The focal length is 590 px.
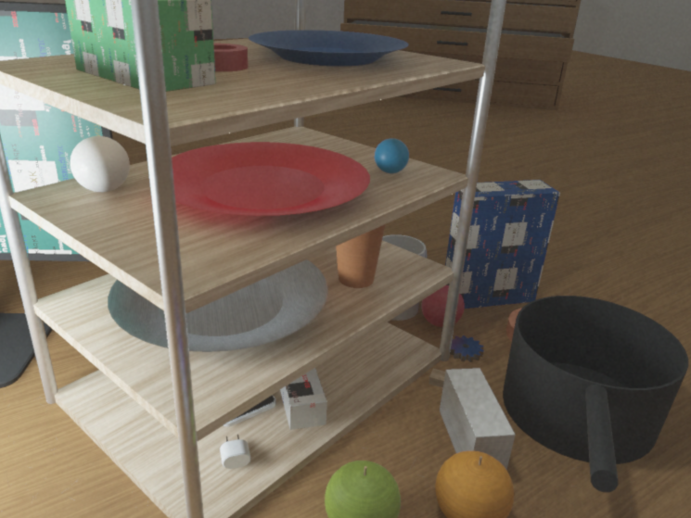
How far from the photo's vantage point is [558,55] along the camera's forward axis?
2120mm

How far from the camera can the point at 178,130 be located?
40.1 centimetres

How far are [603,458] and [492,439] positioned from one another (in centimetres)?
14.3

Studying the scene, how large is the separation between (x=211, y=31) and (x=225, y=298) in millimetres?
318

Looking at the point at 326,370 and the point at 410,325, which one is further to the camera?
the point at 410,325

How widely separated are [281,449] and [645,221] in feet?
3.551

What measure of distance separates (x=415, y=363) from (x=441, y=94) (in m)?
1.779

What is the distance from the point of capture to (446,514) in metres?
0.601

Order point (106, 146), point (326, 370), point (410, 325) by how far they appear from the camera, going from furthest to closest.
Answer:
point (410, 325) > point (326, 370) > point (106, 146)

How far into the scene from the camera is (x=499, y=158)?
69.17 inches

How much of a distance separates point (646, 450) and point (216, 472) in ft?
1.667

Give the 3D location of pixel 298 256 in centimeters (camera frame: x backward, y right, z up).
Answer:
(-54.3, -4.3, 0.2)

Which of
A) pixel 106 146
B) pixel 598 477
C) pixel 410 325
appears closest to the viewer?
pixel 598 477

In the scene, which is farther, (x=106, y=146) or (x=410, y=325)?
(x=410, y=325)

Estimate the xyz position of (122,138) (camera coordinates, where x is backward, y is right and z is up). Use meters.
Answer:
(-1.764, -0.663, 0.359)

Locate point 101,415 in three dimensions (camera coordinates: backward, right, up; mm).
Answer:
(-718, -296, -190)

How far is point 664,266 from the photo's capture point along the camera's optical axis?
118.0 cm

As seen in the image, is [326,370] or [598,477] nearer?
[598,477]

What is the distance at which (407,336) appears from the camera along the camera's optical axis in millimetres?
899

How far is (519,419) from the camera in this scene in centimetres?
75.0

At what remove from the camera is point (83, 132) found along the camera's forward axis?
0.698m

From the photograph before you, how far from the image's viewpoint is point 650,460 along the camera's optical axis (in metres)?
0.717

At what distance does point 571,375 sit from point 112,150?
55.5 centimetres
